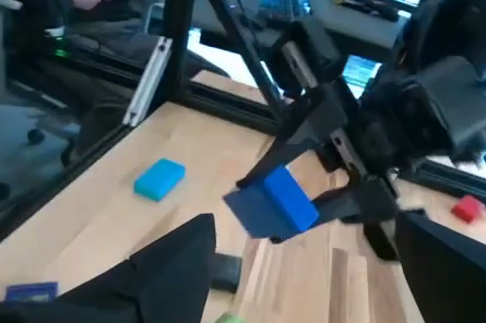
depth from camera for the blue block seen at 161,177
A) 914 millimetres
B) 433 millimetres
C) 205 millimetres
B
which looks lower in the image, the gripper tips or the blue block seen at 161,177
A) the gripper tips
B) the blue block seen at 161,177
A
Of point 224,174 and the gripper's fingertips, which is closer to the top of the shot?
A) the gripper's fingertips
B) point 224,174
B
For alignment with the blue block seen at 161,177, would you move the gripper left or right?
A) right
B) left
B
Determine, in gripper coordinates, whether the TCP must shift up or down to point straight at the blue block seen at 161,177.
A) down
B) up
A
